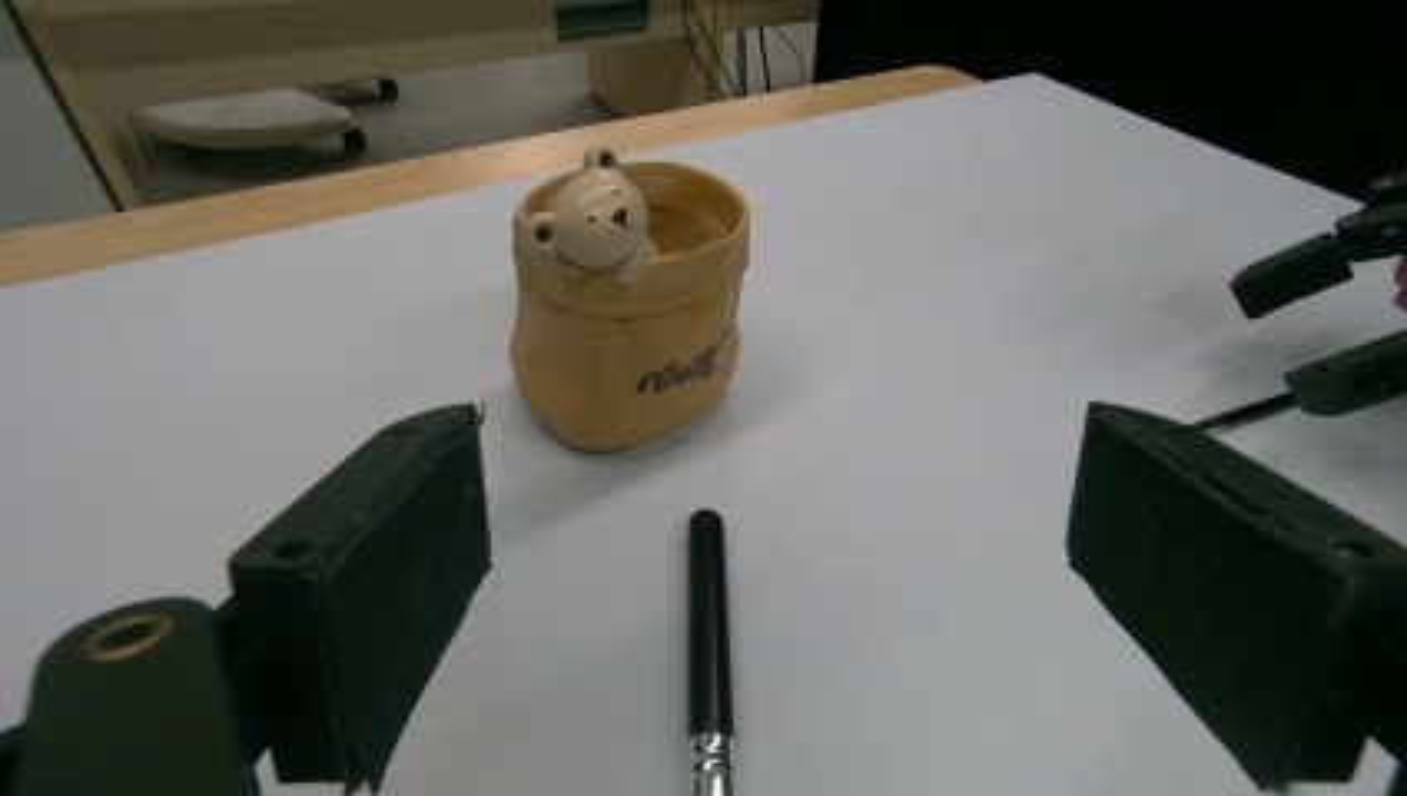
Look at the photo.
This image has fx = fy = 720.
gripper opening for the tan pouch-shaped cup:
73 mm.
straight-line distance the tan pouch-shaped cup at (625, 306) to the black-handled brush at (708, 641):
101 mm.
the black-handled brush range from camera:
199 mm.
